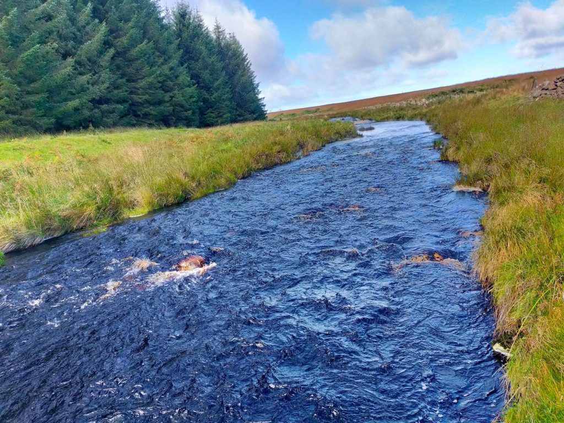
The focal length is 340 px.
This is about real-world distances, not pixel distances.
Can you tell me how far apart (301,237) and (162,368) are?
4422 mm

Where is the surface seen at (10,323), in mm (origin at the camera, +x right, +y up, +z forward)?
(-4340, -1785, 5434)

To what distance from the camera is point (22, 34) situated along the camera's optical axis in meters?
24.3

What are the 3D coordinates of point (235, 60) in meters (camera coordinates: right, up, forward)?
(-8.06, 26.08, 58.78)

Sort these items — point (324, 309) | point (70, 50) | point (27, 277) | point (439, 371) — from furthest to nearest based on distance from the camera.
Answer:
point (70, 50), point (27, 277), point (324, 309), point (439, 371)

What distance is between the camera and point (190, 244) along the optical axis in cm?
807

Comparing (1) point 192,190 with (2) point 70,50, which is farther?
(2) point 70,50

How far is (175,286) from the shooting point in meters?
6.16

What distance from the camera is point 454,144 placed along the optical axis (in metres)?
14.6

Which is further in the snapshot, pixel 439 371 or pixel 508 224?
pixel 508 224

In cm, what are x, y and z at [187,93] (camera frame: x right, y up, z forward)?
(-1094, 1368, 3931)

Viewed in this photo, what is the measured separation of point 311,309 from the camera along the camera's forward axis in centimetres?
510

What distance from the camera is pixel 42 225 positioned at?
9531mm

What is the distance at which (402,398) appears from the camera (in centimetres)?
343

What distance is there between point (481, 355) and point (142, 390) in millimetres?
3855

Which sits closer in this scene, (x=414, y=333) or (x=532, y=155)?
(x=414, y=333)

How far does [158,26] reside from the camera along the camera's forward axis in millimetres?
40531

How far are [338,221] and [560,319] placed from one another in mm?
5740

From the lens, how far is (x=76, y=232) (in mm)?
10000

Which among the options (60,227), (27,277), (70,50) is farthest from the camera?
(70,50)

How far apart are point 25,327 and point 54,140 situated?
716 inches

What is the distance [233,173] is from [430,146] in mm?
10418

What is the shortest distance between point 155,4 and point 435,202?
156 ft
